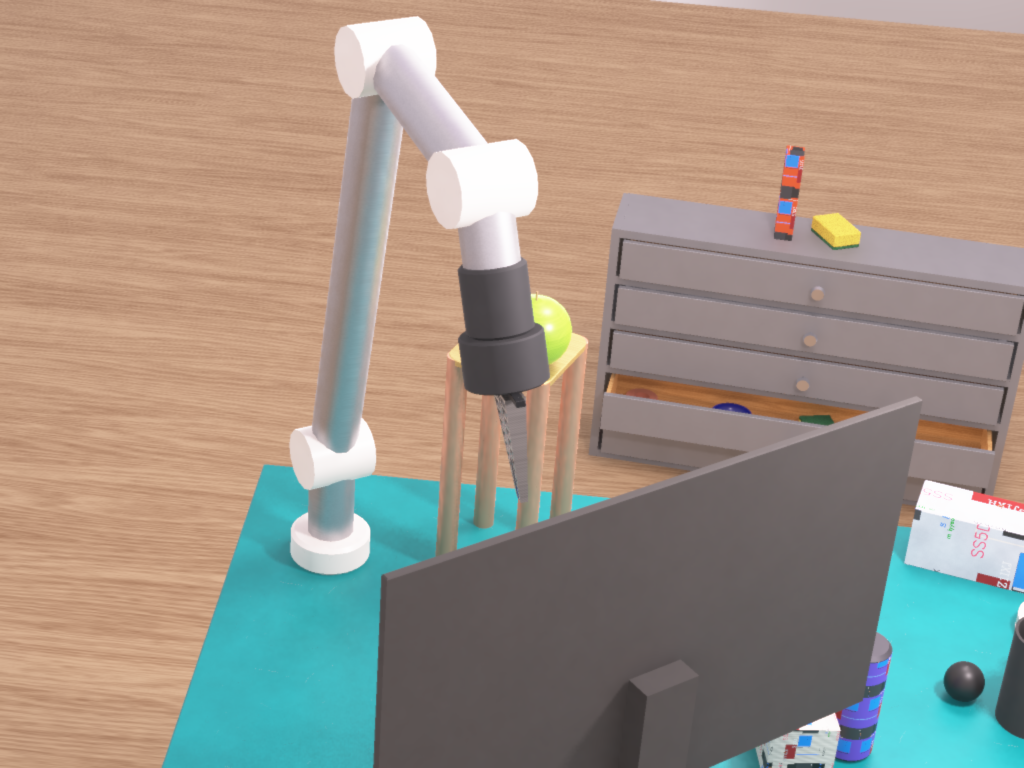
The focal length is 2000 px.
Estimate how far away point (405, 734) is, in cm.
153.9
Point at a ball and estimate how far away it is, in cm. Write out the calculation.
Position in the image: (964, 681)
Endpoints: (944, 681), (984, 681)
Apparent size = 984 - 944 = 40 px
Real size ≈ 4.1 cm
Depth = focal length * real size / apparent size = 2000 * 4.1 / 40 = 205.0 cm
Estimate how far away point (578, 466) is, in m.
4.106
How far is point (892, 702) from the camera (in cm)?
210.9
